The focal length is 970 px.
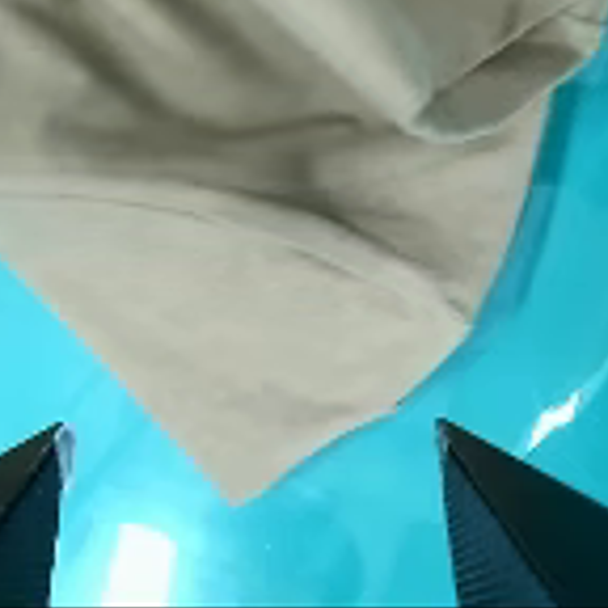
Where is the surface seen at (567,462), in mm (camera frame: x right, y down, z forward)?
(71, 43, 273)

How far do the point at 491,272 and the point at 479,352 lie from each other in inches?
0.97

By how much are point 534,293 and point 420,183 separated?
4.1 cm

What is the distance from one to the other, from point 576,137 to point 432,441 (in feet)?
0.31

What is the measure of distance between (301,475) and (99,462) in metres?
0.07

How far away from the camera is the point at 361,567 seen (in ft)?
1.00

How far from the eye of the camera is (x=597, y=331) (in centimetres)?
25.7

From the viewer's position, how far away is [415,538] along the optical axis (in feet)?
0.97

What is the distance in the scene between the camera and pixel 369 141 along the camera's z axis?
0.824ft

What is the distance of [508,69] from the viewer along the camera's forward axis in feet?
0.75

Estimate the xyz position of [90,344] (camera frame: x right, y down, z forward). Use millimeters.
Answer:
(-67, 13, 298)

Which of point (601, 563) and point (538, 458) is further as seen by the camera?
point (538, 458)

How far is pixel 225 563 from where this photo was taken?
320mm

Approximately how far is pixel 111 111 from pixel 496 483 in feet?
0.51

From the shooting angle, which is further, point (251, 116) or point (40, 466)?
point (251, 116)

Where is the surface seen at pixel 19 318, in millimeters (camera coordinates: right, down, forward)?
(-92, 5, 306)

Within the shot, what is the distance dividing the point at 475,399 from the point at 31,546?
15.8 cm

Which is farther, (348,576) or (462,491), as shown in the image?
(348,576)

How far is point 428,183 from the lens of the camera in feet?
0.83

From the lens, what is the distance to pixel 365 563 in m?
0.30

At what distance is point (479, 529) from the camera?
6.21 inches
